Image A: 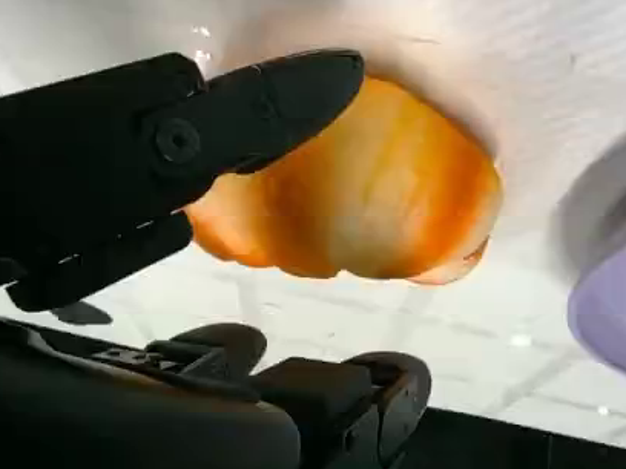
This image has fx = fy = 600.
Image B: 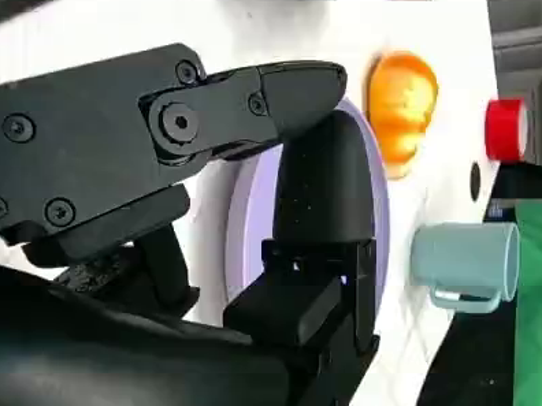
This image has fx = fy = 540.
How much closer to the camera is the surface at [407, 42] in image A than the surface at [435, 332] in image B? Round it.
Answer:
48cm
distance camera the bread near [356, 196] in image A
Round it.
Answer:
about 15cm
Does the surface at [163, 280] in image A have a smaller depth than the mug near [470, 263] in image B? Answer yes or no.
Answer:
yes
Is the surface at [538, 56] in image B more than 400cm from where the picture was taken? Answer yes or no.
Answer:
no
